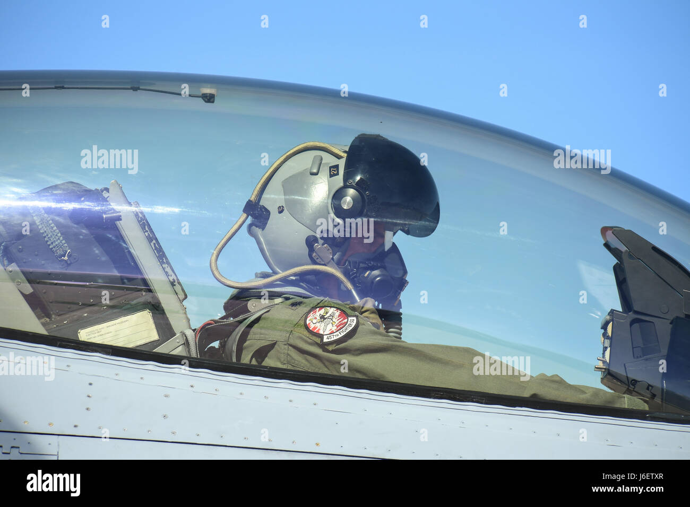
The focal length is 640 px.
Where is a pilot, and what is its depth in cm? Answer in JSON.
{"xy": [351, 279], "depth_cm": 109.5}
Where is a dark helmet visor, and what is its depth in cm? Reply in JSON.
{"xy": [393, 185], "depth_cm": 112.6}
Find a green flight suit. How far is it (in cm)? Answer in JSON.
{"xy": [393, 357], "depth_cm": 96.4}
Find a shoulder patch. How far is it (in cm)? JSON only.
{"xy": [330, 324], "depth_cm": 98.8}
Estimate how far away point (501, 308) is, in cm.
101.4
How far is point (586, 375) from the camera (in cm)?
101.2
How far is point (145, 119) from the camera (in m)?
1.139
